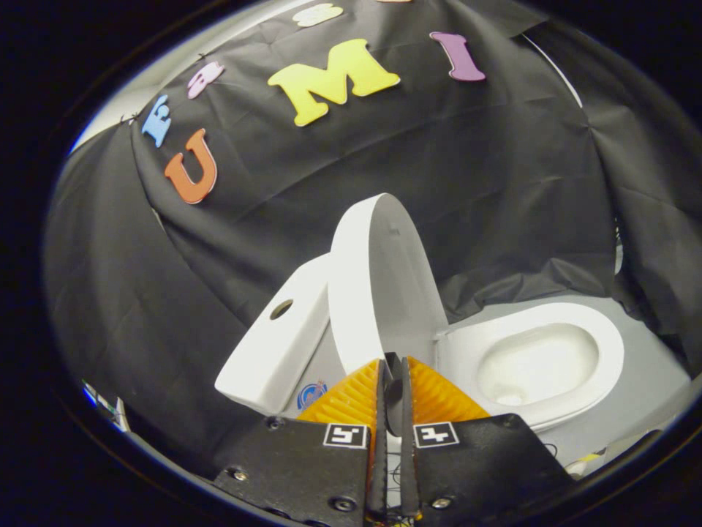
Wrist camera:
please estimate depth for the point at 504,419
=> From the viewpoint of this photo, the point at 504,419 is 5.3 centimeters away.
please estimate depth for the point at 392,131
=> From the viewpoint of this photo, the point at 392,131 is 67.4 centimeters away.
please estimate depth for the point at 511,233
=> From the viewpoint of this photo, the point at 511,233 is 84.7 centimeters away.
